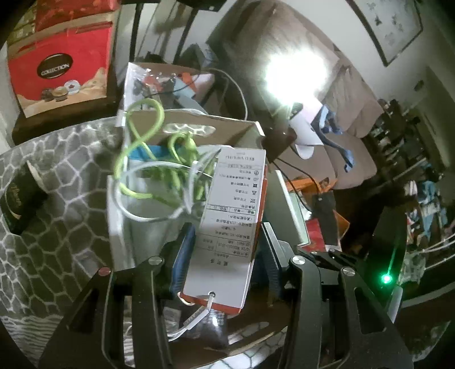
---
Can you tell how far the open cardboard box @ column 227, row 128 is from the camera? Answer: Approximately 234 millimetres.
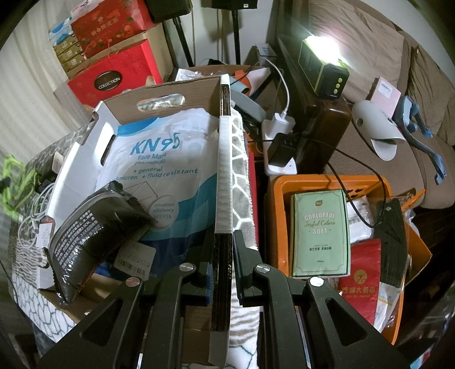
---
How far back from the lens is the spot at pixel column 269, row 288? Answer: Approximately 65 millimetres.
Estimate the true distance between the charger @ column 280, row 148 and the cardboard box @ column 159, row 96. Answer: Approximately 249 millimetres.
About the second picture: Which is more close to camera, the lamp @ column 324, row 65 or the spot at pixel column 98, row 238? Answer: The spot at pixel column 98, row 238.
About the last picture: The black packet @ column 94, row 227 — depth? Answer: Approximately 100 millimetres.
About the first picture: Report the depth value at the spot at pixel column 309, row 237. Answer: Approximately 401 millimetres.
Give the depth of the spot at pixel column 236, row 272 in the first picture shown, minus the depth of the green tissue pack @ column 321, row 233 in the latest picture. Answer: -108 millimetres.
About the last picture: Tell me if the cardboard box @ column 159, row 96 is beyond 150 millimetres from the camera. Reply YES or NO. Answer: YES.
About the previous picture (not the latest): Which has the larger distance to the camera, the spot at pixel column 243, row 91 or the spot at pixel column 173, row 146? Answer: The spot at pixel column 243, row 91.
